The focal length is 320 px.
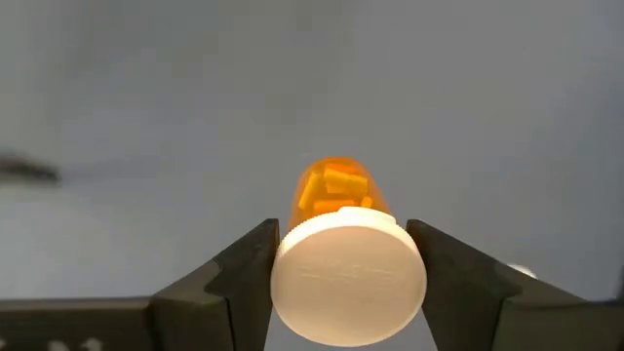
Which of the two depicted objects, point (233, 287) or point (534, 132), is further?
point (534, 132)

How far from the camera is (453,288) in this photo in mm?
76

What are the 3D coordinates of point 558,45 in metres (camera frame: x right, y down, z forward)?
(0.194, -0.106, 0.249)

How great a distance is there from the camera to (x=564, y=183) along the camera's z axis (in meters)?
0.240

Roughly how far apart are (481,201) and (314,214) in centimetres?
19.0

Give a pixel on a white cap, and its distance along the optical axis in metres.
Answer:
(348,268), 0.086 metres

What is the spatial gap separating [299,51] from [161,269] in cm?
21.0

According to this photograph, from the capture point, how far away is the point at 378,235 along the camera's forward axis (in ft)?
0.273

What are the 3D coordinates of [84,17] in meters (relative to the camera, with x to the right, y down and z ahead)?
(-0.202, -0.142, 0.274)

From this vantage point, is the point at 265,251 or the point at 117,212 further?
the point at 117,212

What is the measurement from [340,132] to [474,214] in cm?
12.2

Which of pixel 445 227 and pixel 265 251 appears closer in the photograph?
pixel 265 251

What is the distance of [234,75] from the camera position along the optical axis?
26.2 centimetres

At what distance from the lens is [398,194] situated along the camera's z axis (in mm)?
246

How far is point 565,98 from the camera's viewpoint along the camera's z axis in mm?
245

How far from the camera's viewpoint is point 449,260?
77 mm

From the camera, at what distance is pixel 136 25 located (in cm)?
27.0

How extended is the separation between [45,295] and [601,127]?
463 mm
